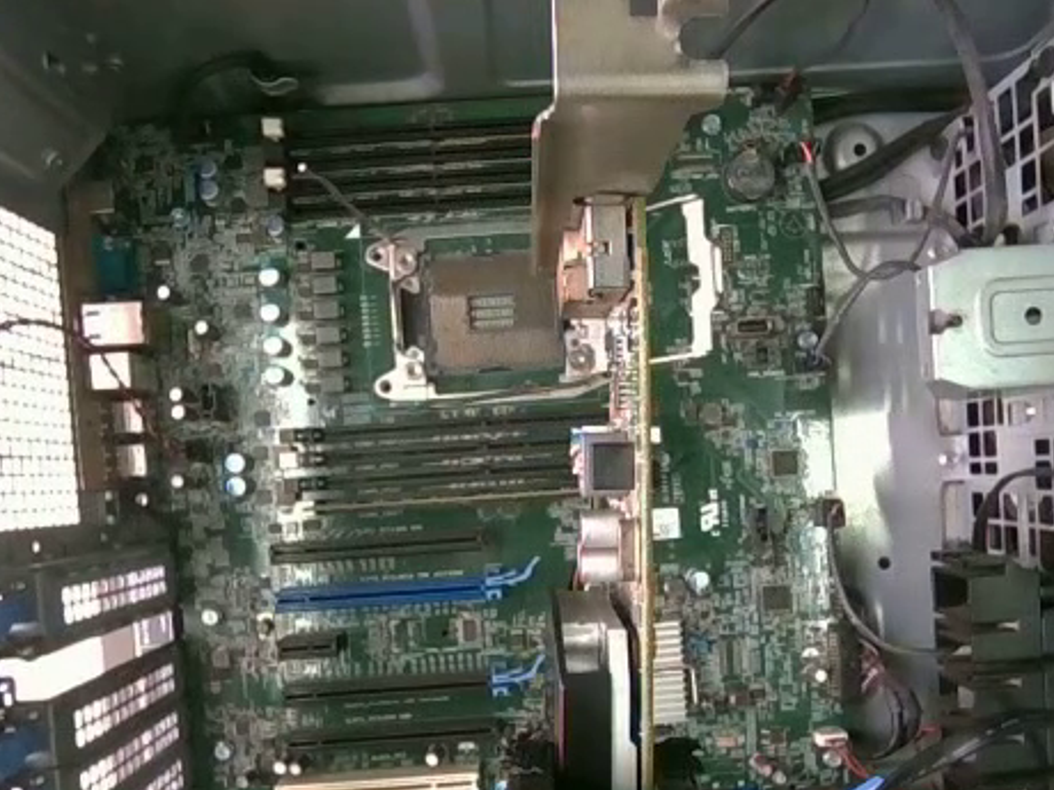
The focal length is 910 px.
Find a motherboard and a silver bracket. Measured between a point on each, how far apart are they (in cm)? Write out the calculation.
Motherboard: pixel (388, 404), depth ~ 38.4 cm
Silver bracket: pixel (1020, 317), depth ~ 31.1 cm
Gap across the image ~ 23.3 cm
Depth gap = 38.4 - 31.1 = 7.3 cm
Total distance = sqrt(gap across the image**2 + depth gap**2) = sqrt(23.3**2 + 7.3**2) = 24.4 cm
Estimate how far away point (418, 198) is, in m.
0.38
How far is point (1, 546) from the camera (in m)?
0.29
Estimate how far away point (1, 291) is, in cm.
30.5
